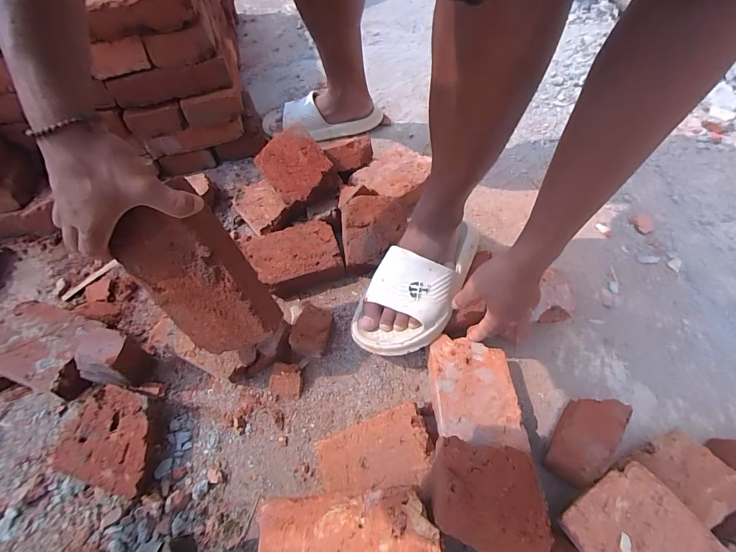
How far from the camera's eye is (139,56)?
56.6cm

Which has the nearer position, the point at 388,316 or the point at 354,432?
the point at 354,432

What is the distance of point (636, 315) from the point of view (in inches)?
21.95

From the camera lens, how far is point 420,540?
0.338 meters

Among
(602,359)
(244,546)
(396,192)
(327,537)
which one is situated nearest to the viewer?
(327,537)

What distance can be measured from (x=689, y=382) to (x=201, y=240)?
661mm

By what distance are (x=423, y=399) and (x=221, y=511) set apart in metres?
0.289

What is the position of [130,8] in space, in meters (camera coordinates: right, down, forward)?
(-0.344, -0.388, 0.511)

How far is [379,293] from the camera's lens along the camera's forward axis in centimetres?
49.5

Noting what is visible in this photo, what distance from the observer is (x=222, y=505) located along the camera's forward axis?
0.440 m

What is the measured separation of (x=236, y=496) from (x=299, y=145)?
51.8 cm

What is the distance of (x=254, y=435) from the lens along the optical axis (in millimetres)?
484

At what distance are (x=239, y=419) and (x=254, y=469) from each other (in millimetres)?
67

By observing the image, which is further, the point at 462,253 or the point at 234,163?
the point at 234,163

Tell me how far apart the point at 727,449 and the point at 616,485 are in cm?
17.1

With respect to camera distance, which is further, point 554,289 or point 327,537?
point 554,289

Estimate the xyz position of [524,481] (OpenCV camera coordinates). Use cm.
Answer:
(16.3, 21.4, 37.4)

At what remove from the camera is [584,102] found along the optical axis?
313mm

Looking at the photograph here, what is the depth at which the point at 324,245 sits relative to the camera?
589 mm

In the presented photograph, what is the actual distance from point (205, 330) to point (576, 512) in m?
0.444

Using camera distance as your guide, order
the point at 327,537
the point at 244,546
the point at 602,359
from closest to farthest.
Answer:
the point at 327,537, the point at 244,546, the point at 602,359

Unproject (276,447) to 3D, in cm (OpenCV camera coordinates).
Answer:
(-12.2, 22.8, 47.7)

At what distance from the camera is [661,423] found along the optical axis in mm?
476
